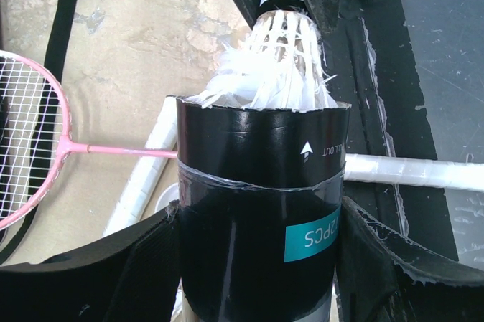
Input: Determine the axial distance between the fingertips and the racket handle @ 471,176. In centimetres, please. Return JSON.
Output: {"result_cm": 9.7}
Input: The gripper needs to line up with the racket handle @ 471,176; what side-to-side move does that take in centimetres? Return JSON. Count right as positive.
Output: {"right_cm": 18.5}
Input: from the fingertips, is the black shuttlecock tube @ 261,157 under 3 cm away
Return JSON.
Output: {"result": false}
